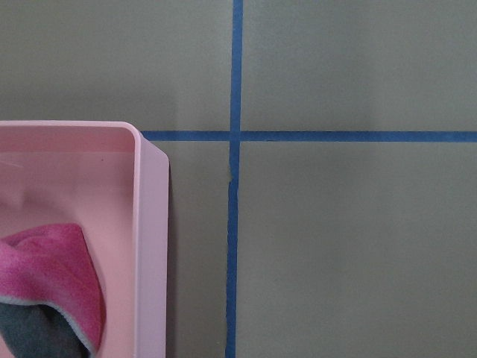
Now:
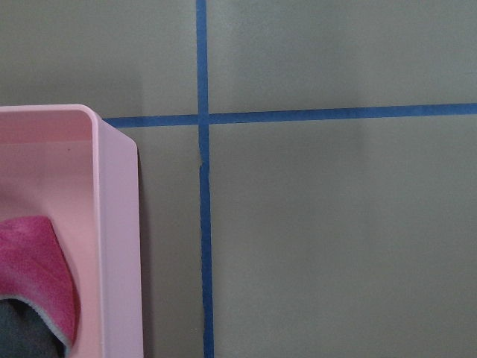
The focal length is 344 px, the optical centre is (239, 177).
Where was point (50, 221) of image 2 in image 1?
[80, 228]
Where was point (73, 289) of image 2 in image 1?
[99, 296]
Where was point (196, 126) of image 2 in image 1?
[227, 142]
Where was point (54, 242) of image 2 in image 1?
[83, 250]
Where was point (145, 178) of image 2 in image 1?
[175, 191]
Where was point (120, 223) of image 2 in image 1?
[153, 236]
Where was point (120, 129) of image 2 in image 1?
[154, 143]
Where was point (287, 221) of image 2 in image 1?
[313, 240]
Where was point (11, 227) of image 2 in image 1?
[43, 233]
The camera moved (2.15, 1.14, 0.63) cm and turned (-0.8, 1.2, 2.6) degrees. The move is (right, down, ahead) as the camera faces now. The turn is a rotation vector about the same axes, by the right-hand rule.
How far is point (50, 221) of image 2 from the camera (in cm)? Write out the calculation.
Match in image 1: (80, 228)
Lens distortion: small
With the camera's turn undone = (80, 228) rotated by (0.8, -1.2, -2.6) degrees = (74, 231)
Disparity in x = 74 − 50 = 24 px
Pixels from centre = 74 − 239 = -165 px
Depth = (focal length × move right − pixels from centre × move ahead) ÷ disparity = (344 × 2.15 − (-165) × 0.63) ÷ 24 = (739.6 − (-103.95)) ÷ 24 = 843.55 ÷ 24 = 35.1 cm
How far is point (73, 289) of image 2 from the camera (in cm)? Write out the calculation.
Match in image 1: (99, 296)
Lens distortion: small
With the camera's turn undone = (99, 296) rotated by (0.8, -1.2, -2.6) degrees = (97, 298)
Disparity in x = 97 − 73 = 24 px
Pixels from centre = 97 − 239 = -142 px
Depth = (focal length × move right − pixels from centre × move ahead) ÷ disparity = (344 × 2.15 − (-142) × 0.63) ÷ 24 = (739.6 − (-89.46)) ÷ 24 = 829.06 ÷ 24 = 34.5 cm
